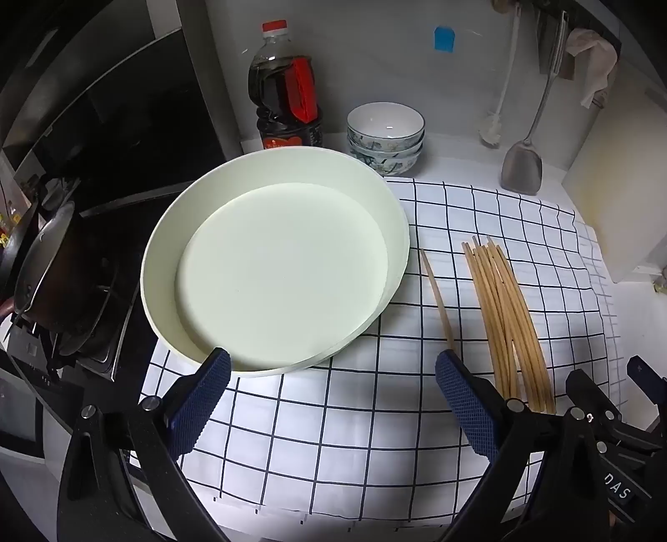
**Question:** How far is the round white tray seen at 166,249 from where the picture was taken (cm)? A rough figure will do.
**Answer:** Around 27 cm

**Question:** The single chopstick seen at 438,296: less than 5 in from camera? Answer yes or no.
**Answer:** No

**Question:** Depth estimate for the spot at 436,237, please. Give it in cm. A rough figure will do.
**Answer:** Around 32 cm

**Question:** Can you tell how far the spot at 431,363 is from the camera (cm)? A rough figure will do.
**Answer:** Around 24 cm

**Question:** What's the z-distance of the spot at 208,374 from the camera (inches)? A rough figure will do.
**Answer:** Around 3 in

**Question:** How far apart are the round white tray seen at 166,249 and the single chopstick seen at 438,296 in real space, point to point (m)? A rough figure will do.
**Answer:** Around 0.33 m

